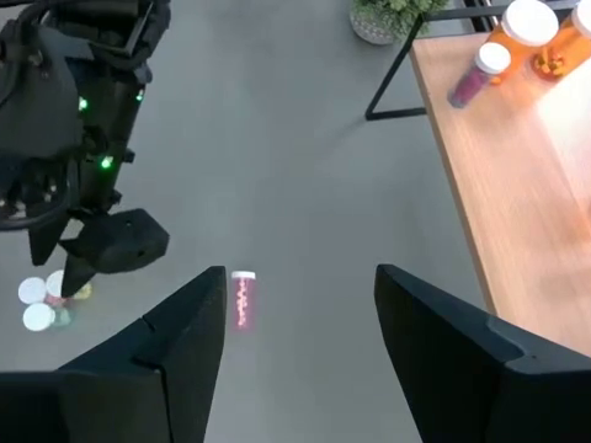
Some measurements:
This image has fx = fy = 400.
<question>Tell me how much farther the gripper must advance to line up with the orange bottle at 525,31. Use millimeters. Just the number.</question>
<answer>271</answer>
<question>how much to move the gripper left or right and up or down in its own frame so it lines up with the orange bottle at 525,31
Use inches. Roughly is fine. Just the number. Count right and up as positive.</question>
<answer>8, 3</answer>
